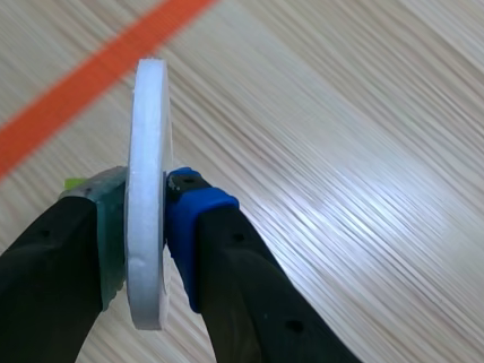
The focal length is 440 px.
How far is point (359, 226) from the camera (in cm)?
23.0
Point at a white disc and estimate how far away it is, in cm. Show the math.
Position in the image: (149, 150)
Edges: (144, 329), (152, 59)
Span in pixels = sqrt((152 - 144)^2 + (329 - 59)^2) = 270 px
True span: about 6.3 cm
Depth = focal length * true span / span in pixels = 440 * 6.3 / 270 = 10.3 cm
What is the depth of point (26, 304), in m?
0.075
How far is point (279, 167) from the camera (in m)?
0.232
